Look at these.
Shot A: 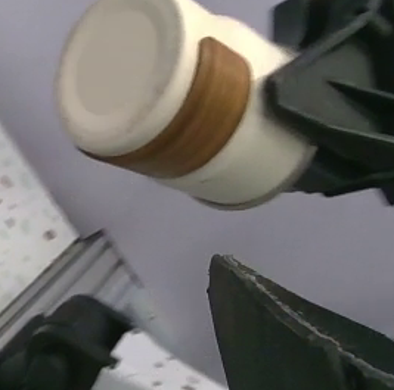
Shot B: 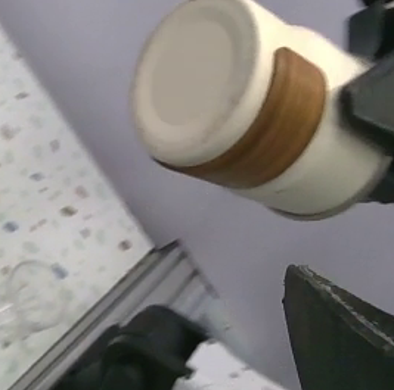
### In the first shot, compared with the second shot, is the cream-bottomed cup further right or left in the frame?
left

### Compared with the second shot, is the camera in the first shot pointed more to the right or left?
right

